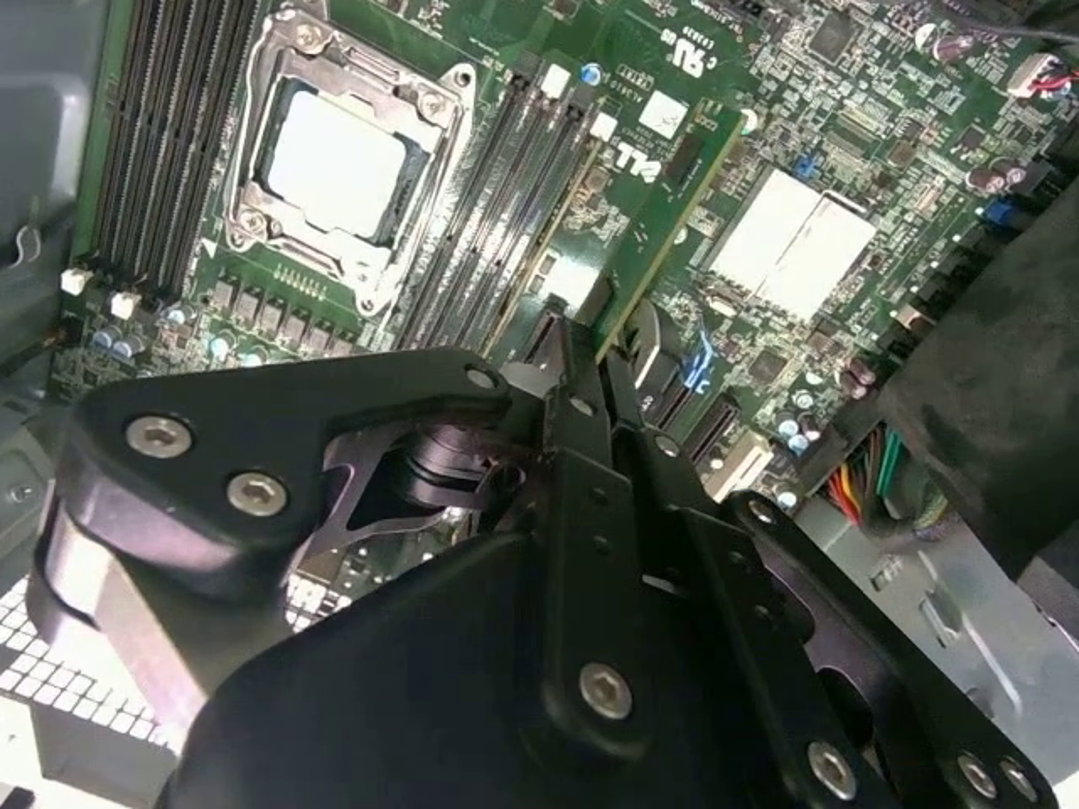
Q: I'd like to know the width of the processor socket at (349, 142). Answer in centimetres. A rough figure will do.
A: 8 centimetres.
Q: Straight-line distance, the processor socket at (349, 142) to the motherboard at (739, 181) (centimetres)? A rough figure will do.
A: 14 centimetres.
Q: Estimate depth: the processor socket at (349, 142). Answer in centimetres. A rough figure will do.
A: 23 centimetres.
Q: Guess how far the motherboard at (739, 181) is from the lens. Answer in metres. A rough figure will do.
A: 0.24 metres.
